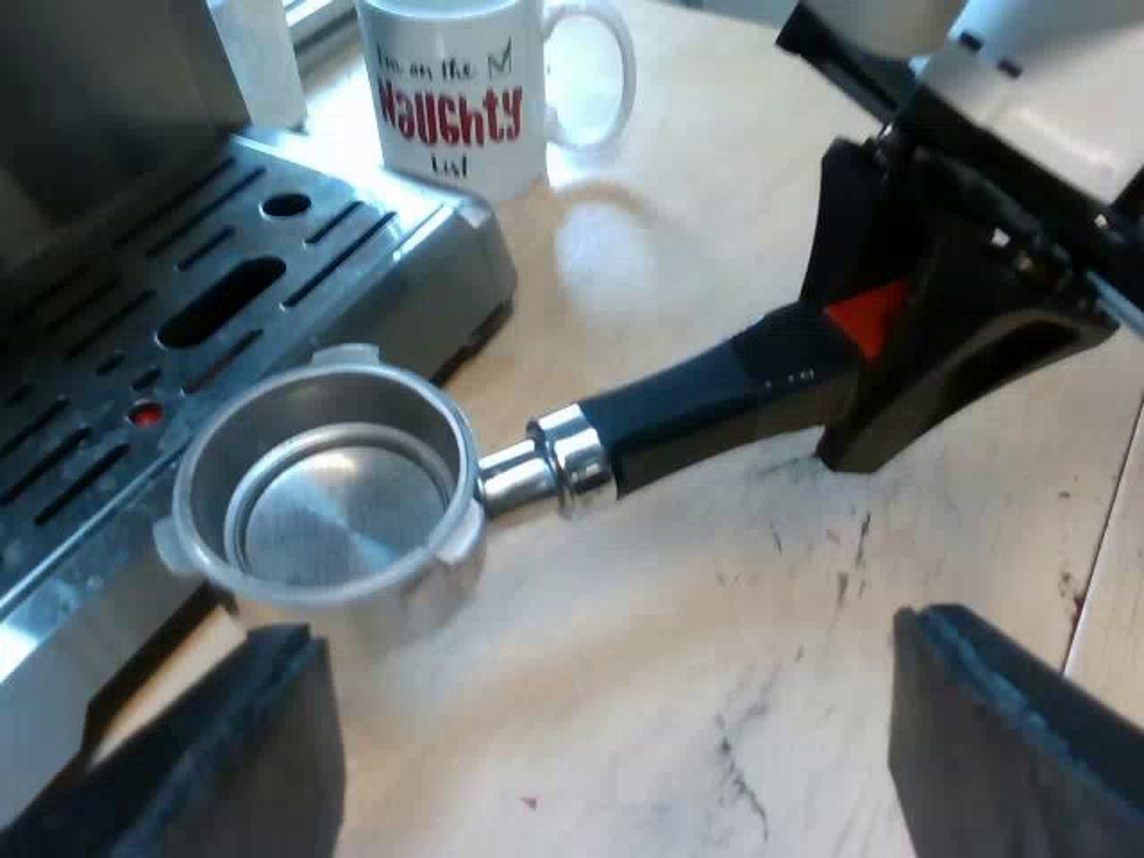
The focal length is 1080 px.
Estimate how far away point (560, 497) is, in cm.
24.9
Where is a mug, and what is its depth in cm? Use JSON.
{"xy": [456, 90], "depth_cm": 47.1}
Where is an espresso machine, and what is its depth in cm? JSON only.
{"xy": [215, 286], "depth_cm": 38.4}
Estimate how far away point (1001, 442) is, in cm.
40.9
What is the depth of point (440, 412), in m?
0.227
